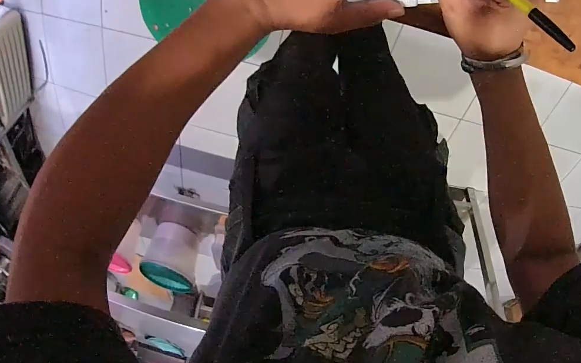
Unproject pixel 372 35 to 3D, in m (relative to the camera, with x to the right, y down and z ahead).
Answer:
(0.181, -0.332, 0.763)

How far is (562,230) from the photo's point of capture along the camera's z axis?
31.1 cm

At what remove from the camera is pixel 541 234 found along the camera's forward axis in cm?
32.0

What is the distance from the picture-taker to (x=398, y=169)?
1.720 ft

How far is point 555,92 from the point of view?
1131 millimetres

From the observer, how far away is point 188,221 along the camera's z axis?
1538 mm

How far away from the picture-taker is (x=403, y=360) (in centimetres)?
19.5

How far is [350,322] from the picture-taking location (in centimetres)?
24.9

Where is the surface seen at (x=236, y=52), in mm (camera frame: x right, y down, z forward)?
(-47, -101, 278)

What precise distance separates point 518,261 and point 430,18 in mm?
287

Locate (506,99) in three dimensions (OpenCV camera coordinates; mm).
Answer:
(203, -74, 291)

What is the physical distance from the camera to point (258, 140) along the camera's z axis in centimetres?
57.8

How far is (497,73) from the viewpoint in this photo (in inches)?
11.10
